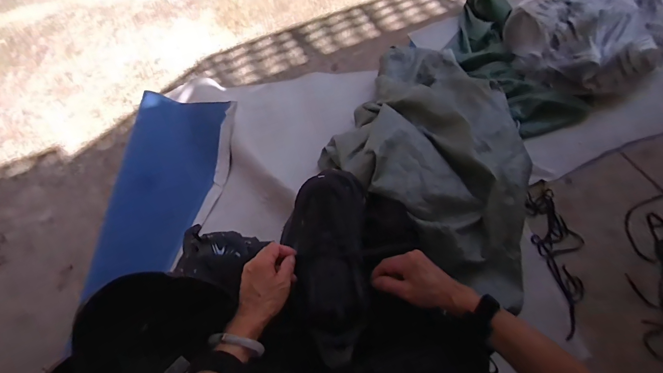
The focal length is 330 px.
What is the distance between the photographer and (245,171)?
1020 mm

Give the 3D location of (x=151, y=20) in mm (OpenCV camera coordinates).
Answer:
(-755, -695, 1383)

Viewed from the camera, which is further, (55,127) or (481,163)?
(55,127)

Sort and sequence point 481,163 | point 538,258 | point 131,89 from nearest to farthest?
point 481,163, point 538,258, point 131,89

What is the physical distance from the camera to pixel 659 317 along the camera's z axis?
2.953ft

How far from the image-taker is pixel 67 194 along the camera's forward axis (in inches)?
40.31

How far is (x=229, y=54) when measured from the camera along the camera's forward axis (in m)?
1.298

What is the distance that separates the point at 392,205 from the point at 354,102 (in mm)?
464

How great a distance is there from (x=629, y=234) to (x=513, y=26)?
2.744 feet

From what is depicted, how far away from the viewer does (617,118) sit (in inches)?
47.46

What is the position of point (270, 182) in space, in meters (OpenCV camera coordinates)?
(-0.190, -0.012, 1.030)

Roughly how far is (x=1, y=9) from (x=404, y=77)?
5.674 feet

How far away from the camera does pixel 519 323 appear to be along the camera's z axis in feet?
1.323

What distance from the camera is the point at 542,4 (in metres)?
1.208

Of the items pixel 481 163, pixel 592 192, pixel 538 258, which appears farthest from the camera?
pixel 592 192

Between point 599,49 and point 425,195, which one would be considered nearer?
point 425,195

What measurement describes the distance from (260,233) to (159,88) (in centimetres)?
68.9

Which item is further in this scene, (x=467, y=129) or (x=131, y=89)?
(x=131, y=89)

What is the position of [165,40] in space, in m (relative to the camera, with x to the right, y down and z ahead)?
(-0.671, -0.586, 1.326)

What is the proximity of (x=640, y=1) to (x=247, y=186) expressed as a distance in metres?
1.733

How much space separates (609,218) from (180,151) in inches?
53.20

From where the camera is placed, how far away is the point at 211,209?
0.979 metres

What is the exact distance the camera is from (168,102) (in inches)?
43.18
